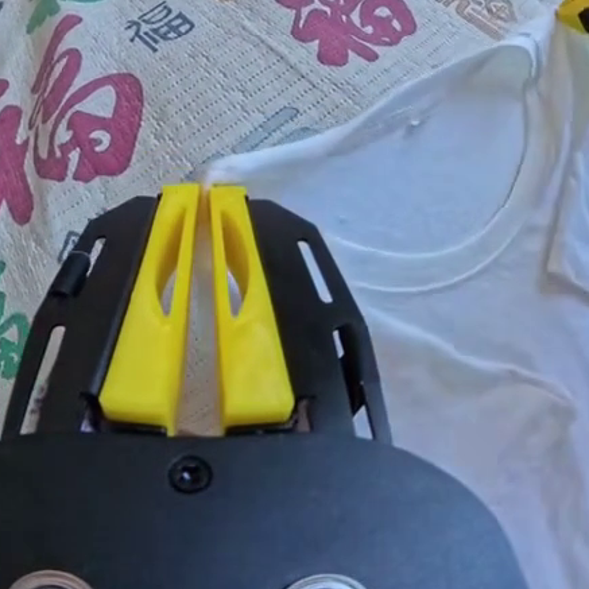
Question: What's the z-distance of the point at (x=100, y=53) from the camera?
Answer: That's 10.9 in.

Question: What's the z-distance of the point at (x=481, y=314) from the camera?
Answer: That's 9.9 in.

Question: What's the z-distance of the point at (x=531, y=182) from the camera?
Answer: That's 10.1 in.

